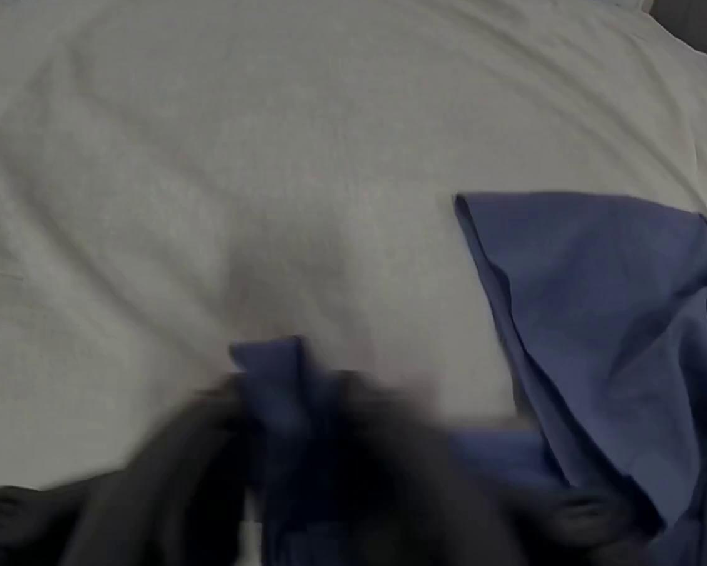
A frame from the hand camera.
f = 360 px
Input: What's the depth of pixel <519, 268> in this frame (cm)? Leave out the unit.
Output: 14.7
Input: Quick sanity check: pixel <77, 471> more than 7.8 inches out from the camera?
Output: nope
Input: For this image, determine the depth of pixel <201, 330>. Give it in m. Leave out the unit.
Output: 0.115
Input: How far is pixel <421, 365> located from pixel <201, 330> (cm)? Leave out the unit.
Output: 7.7
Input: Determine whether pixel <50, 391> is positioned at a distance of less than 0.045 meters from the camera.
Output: nope
